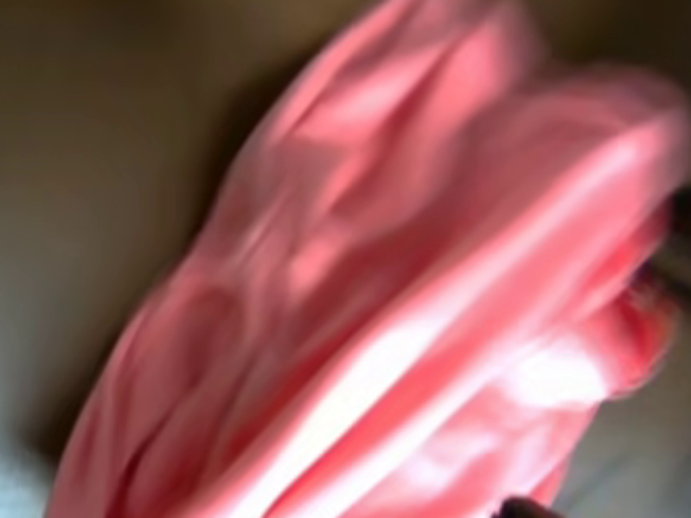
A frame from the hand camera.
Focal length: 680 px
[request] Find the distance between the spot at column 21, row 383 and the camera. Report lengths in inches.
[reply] Roughly 6.9in
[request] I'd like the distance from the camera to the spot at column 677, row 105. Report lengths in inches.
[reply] Roughly 13.5in
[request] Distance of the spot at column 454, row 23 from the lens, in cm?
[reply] Roughly 24.4cm
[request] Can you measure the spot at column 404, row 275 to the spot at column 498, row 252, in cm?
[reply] Roughly 2.7cm
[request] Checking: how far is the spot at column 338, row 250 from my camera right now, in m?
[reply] Roughly 0.204m
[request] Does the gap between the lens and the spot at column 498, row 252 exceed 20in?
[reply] No
